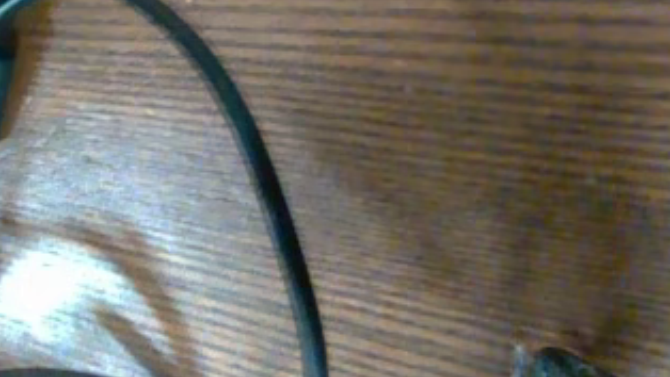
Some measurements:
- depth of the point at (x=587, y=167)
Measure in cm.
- 10.4cm.
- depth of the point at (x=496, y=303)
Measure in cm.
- 11.3cm.
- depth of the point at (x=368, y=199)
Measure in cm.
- 11.5cm.
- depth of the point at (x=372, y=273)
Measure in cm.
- 11.8cm.
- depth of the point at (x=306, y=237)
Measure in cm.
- 12.0cm.
